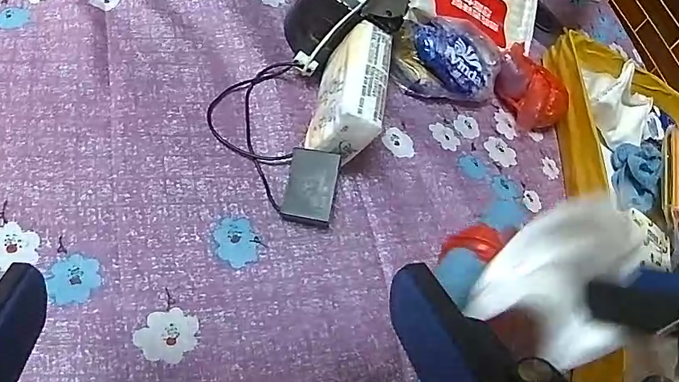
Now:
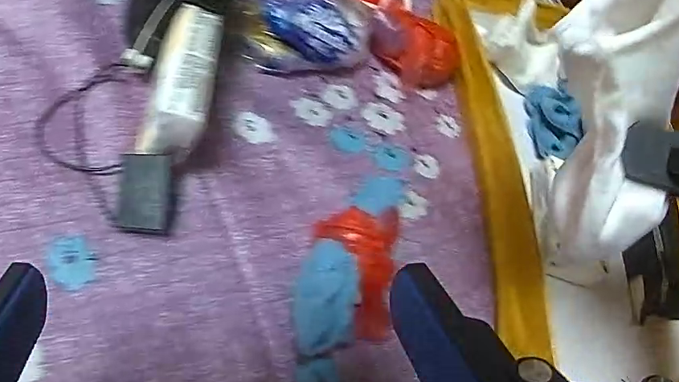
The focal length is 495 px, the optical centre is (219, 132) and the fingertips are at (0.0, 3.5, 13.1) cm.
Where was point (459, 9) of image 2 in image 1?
[569, 63]
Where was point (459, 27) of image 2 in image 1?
[567, 79]
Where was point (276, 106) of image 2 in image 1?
[417, 126]
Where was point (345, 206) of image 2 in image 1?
[472, 224]
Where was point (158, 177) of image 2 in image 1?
[328, 173]
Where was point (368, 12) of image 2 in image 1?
[498, 53]
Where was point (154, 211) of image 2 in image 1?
[322, 204]
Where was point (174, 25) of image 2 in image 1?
[351, 38]
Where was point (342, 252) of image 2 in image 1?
[474, 261]
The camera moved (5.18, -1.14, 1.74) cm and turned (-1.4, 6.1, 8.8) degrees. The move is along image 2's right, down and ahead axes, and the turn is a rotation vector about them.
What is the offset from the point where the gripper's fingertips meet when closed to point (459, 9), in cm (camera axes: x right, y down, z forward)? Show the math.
Match in image 1: (569, 63)
Lens distortion: too large to triangulate
Depth by eye ≈ 30.5 cm
Right of the camera ≈ 16.5 cm
Down from the camera ≈ -8.5 cm
Offset = (right, down, depth) − fingertips = (16.5, -8.5, 30.5) − (0.0, 3.5, 13.1) = (16.5, -12.0, 17.4) cm
Between the fingers? no
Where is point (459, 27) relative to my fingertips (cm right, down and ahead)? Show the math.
Match in image 1: (567, 79)
Lens distortion: too large to triangulate
Depth by eye ≈ 30.3 cm
Right of the camera ≈ 16.3 cm
Down from the camera ≈ -7.1 cm
Offset = (right, down, depth) − fingertips = (16.3, -7.1, 30.3) − (0.0, 3.5, 13.1) = (16.3, -10.6, 17.2) cm
Between the fingers? no
